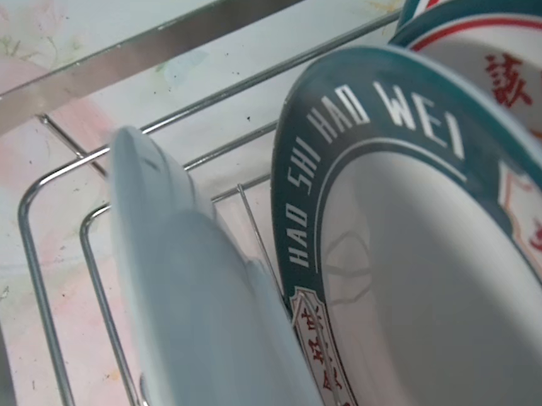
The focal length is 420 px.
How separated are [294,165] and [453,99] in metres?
0.071

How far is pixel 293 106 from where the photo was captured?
0.138 m

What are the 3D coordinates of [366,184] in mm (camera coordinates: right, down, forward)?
(28, -4, 124)

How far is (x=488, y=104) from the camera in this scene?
7.4cm

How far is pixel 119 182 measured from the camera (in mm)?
94

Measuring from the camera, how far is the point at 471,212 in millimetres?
89

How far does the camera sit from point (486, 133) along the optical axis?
0.075 metres

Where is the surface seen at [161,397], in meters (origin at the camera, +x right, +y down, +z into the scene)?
(-0.017, 0.030, 0.069)

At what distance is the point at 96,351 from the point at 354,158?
0.204m

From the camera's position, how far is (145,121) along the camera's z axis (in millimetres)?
299

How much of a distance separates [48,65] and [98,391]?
20.5 cm

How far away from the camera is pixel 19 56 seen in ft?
1.099

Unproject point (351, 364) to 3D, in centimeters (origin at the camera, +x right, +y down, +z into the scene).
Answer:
(3.1, 5.8, 15.3)

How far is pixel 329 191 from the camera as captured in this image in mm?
138

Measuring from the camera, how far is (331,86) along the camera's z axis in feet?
0.383

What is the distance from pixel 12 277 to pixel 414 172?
0.868ft
